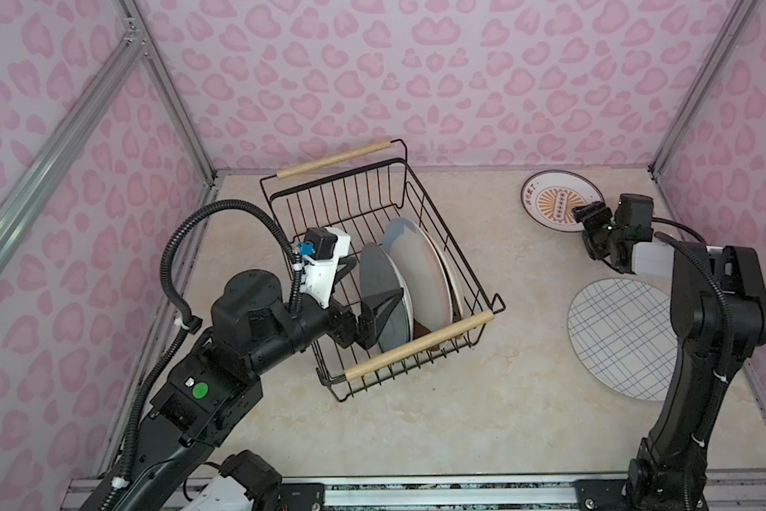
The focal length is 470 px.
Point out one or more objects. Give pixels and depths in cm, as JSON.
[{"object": "pastel abstract pattern plate", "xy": [426, 262], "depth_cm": 80.7}, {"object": "white star cartoon plate", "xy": [448, 276], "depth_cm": 78.5}, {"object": "aluminium base rail", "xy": [476, 508], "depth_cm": 75.8}]
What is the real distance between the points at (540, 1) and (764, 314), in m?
0.679
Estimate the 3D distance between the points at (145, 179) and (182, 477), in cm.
72.1
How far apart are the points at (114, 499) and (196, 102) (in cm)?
88.0
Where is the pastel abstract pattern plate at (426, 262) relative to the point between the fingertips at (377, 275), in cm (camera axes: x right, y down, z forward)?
7.3, -0.1, 15.4
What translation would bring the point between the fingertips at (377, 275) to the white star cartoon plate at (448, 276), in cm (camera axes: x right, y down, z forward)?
11.0, 1.9, 13.2
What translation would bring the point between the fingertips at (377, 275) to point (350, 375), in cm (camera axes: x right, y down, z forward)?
-4.2, 15.2, 4.0
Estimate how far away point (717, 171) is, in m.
1.045
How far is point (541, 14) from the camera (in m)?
0.959
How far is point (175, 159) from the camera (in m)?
1.120
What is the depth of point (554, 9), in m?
0.947
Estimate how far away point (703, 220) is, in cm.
109.7
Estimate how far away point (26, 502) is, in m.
0.683
